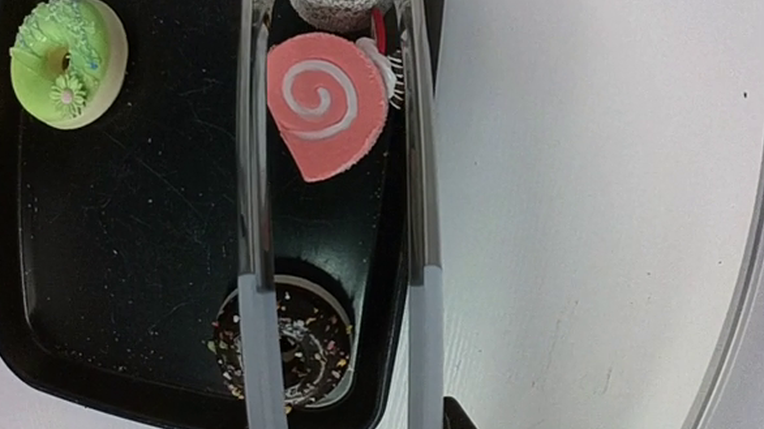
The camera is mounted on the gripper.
Is the hand placed to the left of the black tray at [140, 219]?
(1) No
(2) Yes
1
Which direction, right or left, would a robot push the green doughnut to get it to the pink swirl cake?
(1) right
(2) left
1
Starting at the black tray at [140, 219] in the picture, would you move down or up to reach the pink swirl cake?
(1) up
(2) down
1
Relative to the photo, should the black tray at [140, 219] be pushed down or up so it arrives at the green doughnut?
(1) up
(2) down
1
